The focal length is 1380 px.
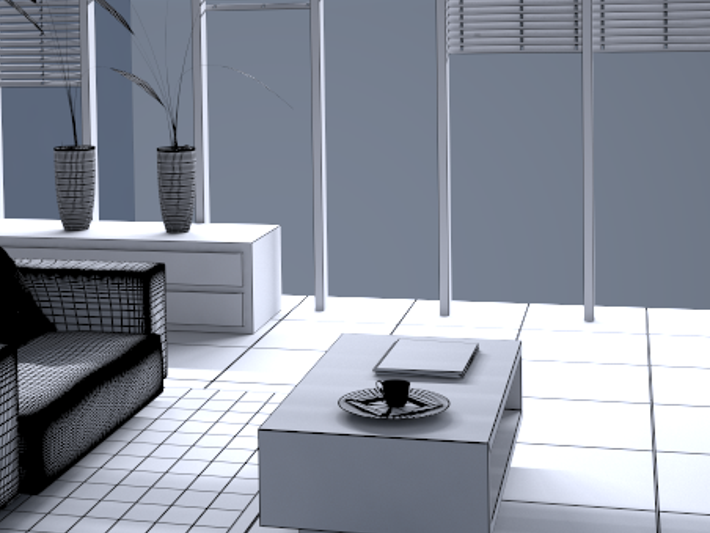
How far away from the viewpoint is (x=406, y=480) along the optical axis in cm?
396

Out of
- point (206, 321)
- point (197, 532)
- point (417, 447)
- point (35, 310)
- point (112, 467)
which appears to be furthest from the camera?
point (206, 321)

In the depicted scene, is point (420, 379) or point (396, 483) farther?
point (420, 379)

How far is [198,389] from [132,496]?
1284mm

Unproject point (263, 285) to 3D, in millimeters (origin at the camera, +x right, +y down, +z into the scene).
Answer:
(-463, 90, 7015)

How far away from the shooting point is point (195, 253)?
22.4 feet

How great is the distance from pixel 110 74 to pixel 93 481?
608 inches

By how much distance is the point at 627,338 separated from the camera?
6742mm

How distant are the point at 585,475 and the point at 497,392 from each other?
638mm

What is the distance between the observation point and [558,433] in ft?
17.4

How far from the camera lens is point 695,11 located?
22.6 ft

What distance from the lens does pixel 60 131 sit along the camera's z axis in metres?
18.5

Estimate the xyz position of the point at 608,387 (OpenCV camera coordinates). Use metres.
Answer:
(1.04, 0.49, 5.91)

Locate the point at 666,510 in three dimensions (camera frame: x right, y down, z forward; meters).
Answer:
(0.96, 0.74, 4.52)

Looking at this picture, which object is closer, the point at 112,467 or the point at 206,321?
the point at 112,467

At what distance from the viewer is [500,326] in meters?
7.01

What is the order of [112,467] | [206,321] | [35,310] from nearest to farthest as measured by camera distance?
[112,467]
[35,310]
[206,321]

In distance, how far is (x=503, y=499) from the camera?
461cm

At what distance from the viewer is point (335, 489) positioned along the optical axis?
4004mm

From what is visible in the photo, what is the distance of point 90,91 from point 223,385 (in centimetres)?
225

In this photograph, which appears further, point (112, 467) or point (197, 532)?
point (112, 467)

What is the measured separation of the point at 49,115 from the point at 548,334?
497 inches

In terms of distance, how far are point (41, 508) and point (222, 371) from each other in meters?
1.74
